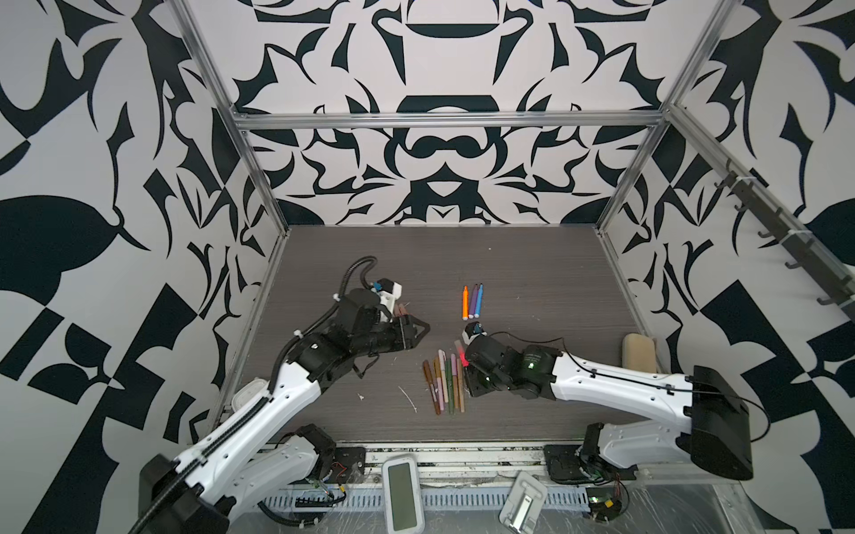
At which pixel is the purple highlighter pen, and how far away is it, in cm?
(473, 302), 101.6 cm
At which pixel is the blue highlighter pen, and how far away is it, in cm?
(480, 296), 102.9 cm
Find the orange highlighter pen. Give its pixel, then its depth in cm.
(465, 290), 104.6 cm
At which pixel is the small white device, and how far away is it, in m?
(522, 507), 0.685 m
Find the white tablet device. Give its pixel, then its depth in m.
(403, 508), 0.665 m
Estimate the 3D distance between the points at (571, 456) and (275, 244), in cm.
113.5
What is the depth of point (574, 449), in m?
0.768
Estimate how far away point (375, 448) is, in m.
0.786
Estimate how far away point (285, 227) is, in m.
1.262
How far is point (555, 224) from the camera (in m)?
1.281
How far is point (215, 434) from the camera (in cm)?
43.2
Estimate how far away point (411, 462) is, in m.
0.712
